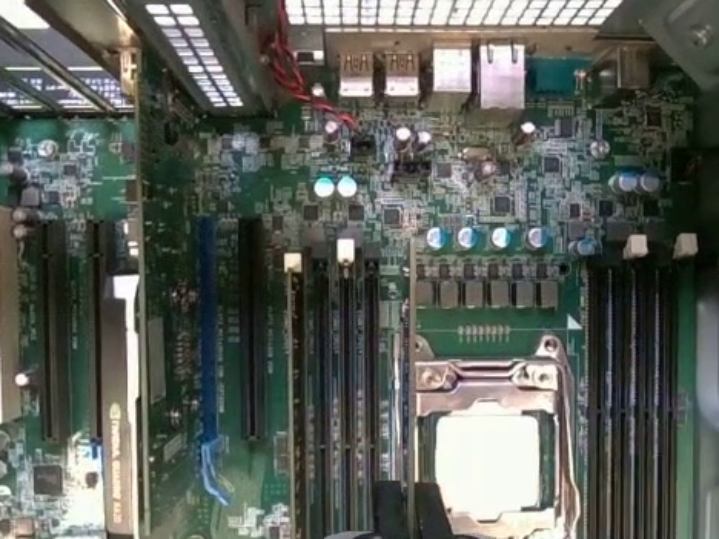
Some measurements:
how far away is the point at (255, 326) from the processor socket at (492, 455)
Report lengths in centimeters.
11.0 cm

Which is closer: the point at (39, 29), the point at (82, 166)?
the point at (39, 29)

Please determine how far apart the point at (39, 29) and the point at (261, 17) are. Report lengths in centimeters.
6.7 cm

